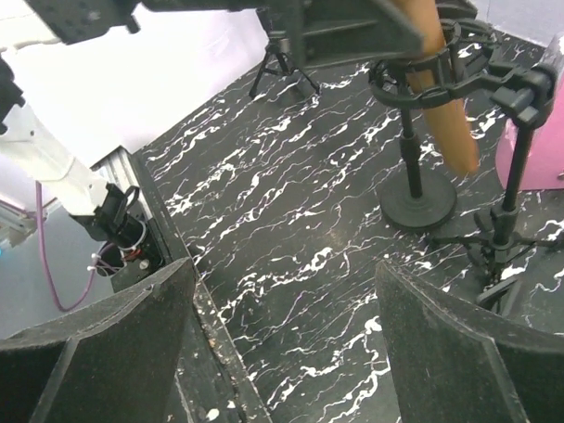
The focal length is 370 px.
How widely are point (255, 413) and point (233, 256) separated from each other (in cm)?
24.4

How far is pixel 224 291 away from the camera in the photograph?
23.16 inches

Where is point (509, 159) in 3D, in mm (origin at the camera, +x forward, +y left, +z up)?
(470, -299, 69)

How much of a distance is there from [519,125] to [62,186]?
57.0 centimetres

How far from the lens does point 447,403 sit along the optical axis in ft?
0.26

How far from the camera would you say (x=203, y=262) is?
0.64m

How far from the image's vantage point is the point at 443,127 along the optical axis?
28.1cm

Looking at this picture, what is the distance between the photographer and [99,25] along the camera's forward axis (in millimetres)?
276

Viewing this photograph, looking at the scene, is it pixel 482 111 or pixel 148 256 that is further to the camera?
pixel 148 256

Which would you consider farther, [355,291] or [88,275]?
[88,275]

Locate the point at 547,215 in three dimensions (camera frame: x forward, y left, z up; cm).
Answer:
(46.6, -34.8, -0.5)

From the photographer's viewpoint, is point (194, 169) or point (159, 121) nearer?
point (194, 169)

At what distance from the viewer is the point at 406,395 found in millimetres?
108

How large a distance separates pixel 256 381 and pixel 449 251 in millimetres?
318

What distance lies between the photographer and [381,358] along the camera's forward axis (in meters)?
0.45

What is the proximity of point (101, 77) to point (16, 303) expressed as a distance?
515 millimetres

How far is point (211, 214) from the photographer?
0.69 metres

